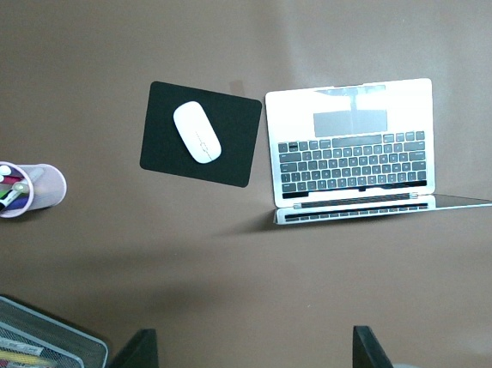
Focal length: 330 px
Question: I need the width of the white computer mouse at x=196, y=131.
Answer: 5.5cm

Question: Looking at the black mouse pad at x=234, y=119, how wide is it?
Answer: 20.5cm

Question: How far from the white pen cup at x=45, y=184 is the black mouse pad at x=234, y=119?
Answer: 35.4cm

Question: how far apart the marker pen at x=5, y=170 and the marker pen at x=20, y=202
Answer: 7.0cm

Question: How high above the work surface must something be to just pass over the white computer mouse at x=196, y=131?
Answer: 2.5cm

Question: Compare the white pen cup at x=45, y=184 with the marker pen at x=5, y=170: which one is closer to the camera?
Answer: The marker pen

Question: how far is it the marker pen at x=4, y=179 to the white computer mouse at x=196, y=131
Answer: 30.9cm

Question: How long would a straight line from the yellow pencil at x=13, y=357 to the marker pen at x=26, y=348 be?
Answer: 2.9cm

